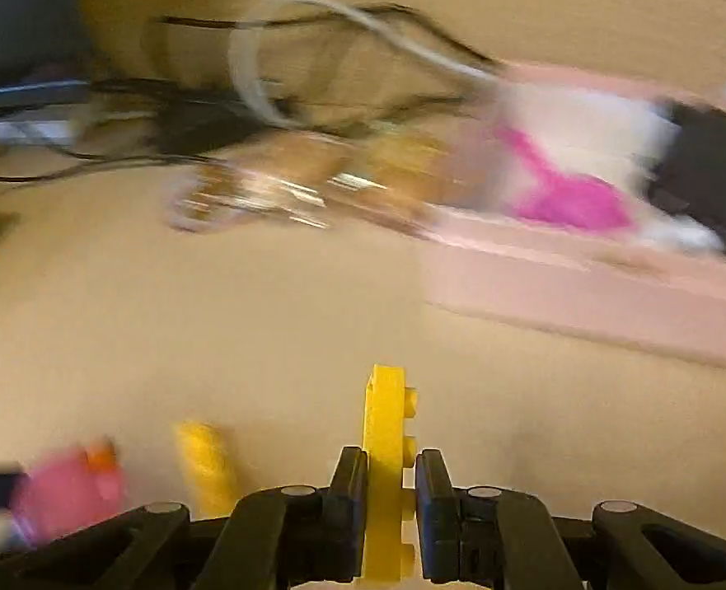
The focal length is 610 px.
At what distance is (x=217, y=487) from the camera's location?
268 mm

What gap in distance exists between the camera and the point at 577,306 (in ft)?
1.014

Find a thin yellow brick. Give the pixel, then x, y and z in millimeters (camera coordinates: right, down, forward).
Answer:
(386, 462), at (5, 35, 126)

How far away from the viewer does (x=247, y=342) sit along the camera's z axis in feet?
1.115

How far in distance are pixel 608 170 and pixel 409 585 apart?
0.327 m

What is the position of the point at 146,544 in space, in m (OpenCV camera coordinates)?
(-0.031, 0.035, 0.079)

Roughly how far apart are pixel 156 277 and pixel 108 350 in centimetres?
6.2

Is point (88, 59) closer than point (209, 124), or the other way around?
point (88, 59)

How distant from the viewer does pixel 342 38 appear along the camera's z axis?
0.469 metres

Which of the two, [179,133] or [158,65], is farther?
[158,65]

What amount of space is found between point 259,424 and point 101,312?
0.461 feet

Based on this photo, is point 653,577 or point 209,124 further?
point 209,124

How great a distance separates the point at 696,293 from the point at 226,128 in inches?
14.15

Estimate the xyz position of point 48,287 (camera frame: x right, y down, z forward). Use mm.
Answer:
(-217, -7, 387)

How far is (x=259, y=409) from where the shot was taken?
12.17 inches

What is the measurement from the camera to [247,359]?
1.089 feet

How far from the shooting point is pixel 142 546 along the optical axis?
0.078m

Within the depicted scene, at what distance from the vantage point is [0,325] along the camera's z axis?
366 millimetres
